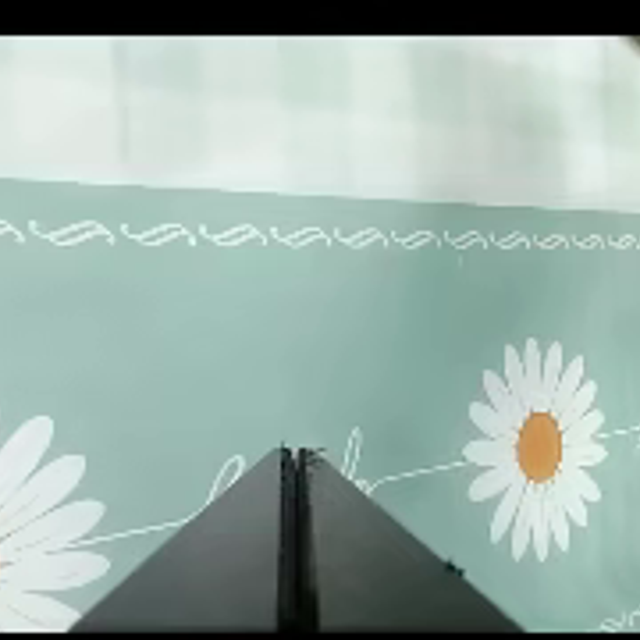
Give me the depth of the spot at pixel column 449, row 282. (in inches)
16.7 inches.
What is the depth value of the spot at pixel column 638, row 225? (in inches)
20.5 inches.
Length of the straight line joining the spot at pixel column 556, row 538 and the spot at pixel column 638, row 225? (in inches)
7.7 inches.
camera to the spot at pixel column 556, row 538 distance pls
(in inches)
18.3 inches.
